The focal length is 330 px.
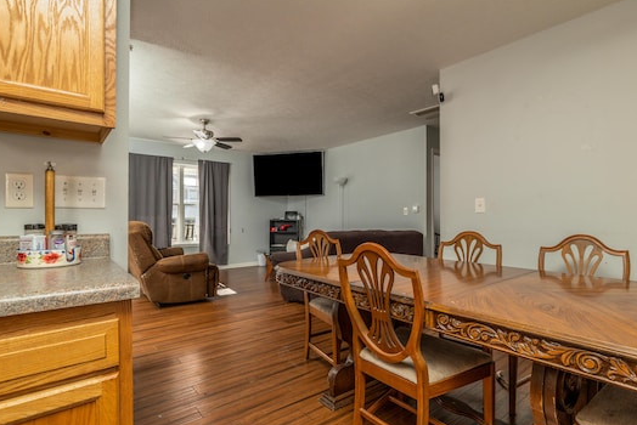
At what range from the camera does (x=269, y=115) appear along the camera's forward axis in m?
4.42

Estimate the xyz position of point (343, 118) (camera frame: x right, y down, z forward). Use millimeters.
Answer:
(353, -1328, 4575)

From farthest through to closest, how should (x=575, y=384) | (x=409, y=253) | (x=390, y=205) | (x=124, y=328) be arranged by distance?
(x=390, y=205), (x=409, y=253), (x=575, y=384), (x=124, y=328)

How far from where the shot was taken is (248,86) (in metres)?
3.39

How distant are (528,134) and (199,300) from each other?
12.9 ft

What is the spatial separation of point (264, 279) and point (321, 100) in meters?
3.06

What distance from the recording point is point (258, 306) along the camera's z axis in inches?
153

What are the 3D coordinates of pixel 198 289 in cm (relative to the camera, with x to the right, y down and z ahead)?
(-148, 96, 404)

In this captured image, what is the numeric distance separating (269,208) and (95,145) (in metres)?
6.01

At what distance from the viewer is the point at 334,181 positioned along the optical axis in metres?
6.37

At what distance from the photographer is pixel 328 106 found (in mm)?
4044

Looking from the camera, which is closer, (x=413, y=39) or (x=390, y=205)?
(x=413, y=39)

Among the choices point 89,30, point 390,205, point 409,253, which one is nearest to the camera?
point 89,30

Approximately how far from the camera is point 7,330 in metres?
0.76

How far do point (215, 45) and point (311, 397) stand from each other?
261 centimetres

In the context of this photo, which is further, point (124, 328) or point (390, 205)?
point (390, 205)

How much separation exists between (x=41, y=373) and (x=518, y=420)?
2.11 m

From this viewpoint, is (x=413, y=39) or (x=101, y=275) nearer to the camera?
(x=101, y=275)

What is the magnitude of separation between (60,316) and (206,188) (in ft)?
19.1

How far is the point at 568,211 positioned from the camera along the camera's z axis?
2329mm

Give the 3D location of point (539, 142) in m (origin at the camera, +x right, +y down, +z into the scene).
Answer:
(1.68, -0.53, 2.47)

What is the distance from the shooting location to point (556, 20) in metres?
2.26

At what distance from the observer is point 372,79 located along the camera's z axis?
325cm
